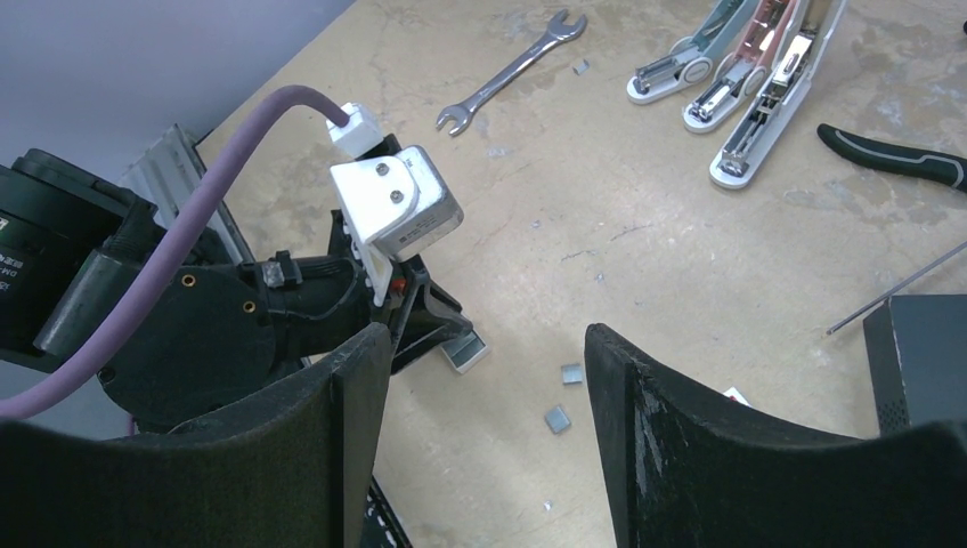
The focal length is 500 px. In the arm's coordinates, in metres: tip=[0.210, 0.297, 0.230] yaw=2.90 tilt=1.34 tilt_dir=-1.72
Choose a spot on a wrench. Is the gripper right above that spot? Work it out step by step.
Wrench: pixel (562, 33)
Where the gripper would land: (600, 428)
Offset right in the image ≈ -0.002 m
Offset up in the image ≈ 0.358 m
Image right, in the arm's axes = (cos(yaw), sin(yaw)) = (cos(2.90), sin(2.90)) = (-0.971, 0.239)
Image up, in the arm's axes = (-sin(yaw), cos(yaw)) = (-0.239, -0.971)
Move = offset right × image right + offset up × image up = -0.002 × (-0.971, 0.239) + 0.358 × (-0.239, -0.971) = (-0.084, -0.348) m
Target = tip + move = (0.210, 0.297) + (-0.084, -0.348) = (0.126, -0.051) m
Distance to move = √((-0.084)² + (-0.348)²) = 0.358 m
Lined up (within 0.02 m)? 0.358 ≥ 0.02, so no
